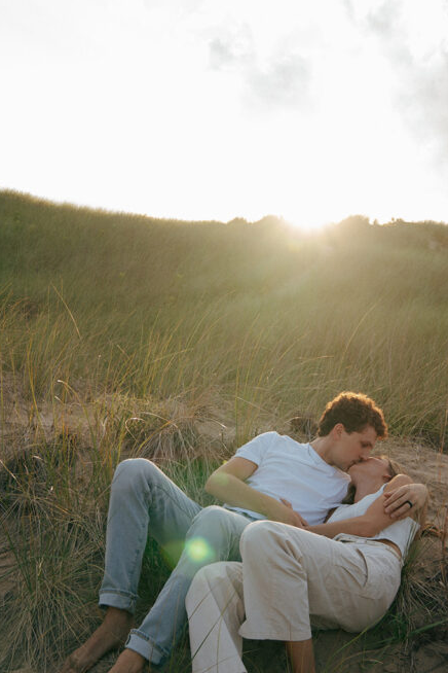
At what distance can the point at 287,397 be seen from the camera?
4833 mm

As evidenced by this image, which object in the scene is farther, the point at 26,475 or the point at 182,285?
the point at 182,285

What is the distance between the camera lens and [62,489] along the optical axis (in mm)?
3215

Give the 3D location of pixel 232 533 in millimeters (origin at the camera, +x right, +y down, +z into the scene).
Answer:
(38, 842, 2501)

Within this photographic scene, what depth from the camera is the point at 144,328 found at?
270 inches

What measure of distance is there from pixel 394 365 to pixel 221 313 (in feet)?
7.80

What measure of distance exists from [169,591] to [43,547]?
96cm

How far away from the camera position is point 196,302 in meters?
8.89

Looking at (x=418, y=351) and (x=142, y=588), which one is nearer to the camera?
(x=142, y=588)

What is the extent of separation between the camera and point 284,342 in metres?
6.01

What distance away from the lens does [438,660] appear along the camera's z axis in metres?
2.37

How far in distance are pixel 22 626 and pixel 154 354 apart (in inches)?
96.1

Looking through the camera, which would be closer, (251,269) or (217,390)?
(217,390)

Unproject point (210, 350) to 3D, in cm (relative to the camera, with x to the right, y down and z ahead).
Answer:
(-13, 14, 559)

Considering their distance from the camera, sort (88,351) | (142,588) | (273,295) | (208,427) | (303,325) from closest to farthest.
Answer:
(142,588)
(208,427)
(88,351)
(303,325)
(273,295)

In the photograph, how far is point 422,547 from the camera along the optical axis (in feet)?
9.53

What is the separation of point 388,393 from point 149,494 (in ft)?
9.75

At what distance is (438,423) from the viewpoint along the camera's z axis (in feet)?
15.5

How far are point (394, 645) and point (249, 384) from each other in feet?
8.53

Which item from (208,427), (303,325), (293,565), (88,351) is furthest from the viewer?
(303,325)

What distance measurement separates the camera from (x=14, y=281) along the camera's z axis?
861 centimetres

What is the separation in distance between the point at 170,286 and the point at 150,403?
5674 mm

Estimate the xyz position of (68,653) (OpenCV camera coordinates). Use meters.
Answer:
(-0.68, 1.38, 2.57)
